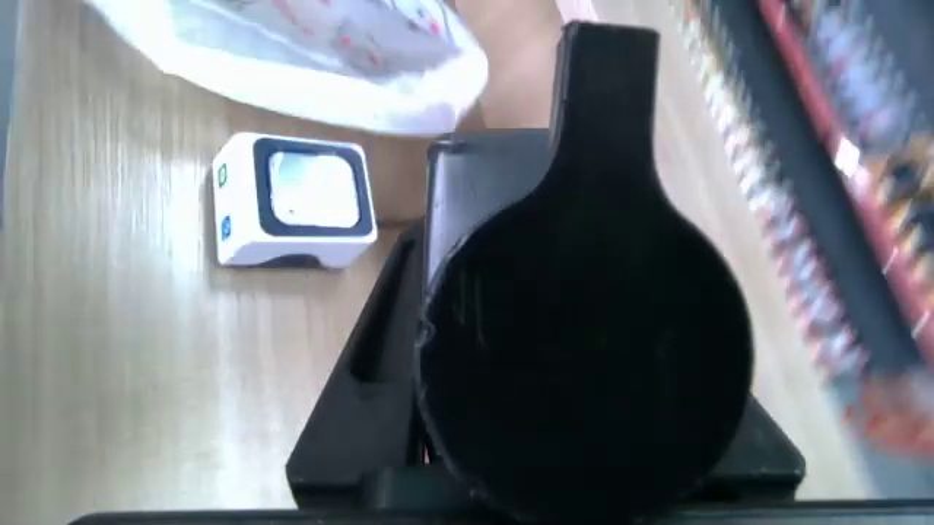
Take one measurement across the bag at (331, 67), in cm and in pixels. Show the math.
Physical size ~ 29.7 cm
Edge pixels: (159, 67), (486, 67)
Size in pixels = 486 - 159 = 327 px
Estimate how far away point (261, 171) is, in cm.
36.8
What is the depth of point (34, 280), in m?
0.303
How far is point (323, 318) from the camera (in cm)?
41.7
